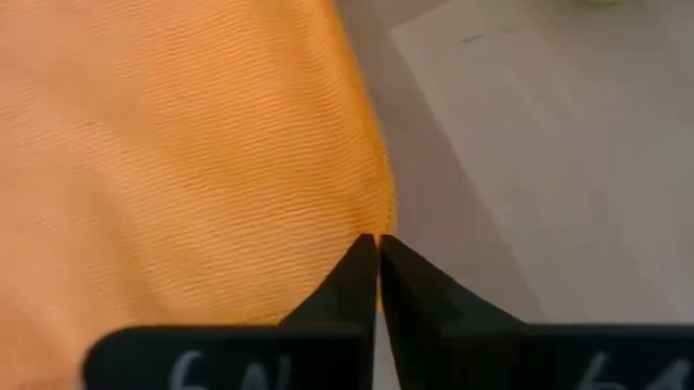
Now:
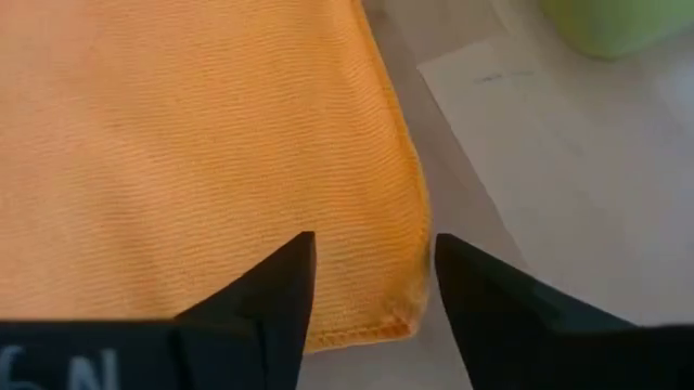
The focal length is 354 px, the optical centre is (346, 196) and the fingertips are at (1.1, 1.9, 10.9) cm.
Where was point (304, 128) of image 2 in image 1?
[272, 118]
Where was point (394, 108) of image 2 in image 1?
[360, 89]
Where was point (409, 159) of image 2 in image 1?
[374, 142]
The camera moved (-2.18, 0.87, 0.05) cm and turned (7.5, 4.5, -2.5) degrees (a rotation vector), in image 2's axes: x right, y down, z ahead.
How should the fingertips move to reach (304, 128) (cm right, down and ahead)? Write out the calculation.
In image 1: (272, 118)
Lens distortion: small
Corrected for the turn = (272, 118) rotated by (-7.5, -4.5, 2.5) degrees = (247, 161)
Shift in x = 247 - 304 = -57 px
Pixels from centre = 247 - 346 = -99 px
Depth = (focal length * move right - pixels from centre * move ahead) / shift = (354 * (-2.18) - (-99) * 0.05) / (-57) = (-771.72 - (-4.95)) / (-57) = -766.77 / (-57) = 13.5 cm
Right of the camera = (x - centre x) * depth / focal length = (304 - 346) * 13.5 / 354 = -1.6 cm
Down from the camera = (y - centre y) * depth / focal length = (128 - 196) * 13.5 / 354 = -2.6 cm
Offset = (right, down, depth) - fingertips = (-1.6, -2.6, 13.5) - (1.1, 1.9, 10.9) = (-2.7, -4.5, 2.6) cm
Would the fingertips close on that exact spot? no
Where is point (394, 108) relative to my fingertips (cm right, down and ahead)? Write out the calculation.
In image 1: (360, 89)
Lens distortion: small
Corrected for the turn = (360, 89) rotated by (-7.5, -4.5, 2.5) degrees = (336, 138)
Shift in x = 336 - 394 = -58 px
Pixels from centre = 336 - 346 = -10 px
Depth = (focal length * move right - pixels from centre * move ahead) / shift = (354 * (-2.18) - (-10) * 0.05) / (-58) = (-771.72 - (-0.5)) / (-58) = -771.22 / (-58) = 13.3 cm
Right of the camera = (x - centre x) * depth / focal length = (394 - 346) * 13.3 / 354 = 1.8 cm
Down from the camera = (y - centre y) * depth / focal length = (108 - 196) * 13.3 / 354 = -3.3 cm
Offset = (right, down, depth) - fingertips = (1.8, -3.3, 13.3) - (1.1, 1.9, 10.9) = (0.7, -5.2, 2.4) cm
Would the fingertips close on that exact spot? no
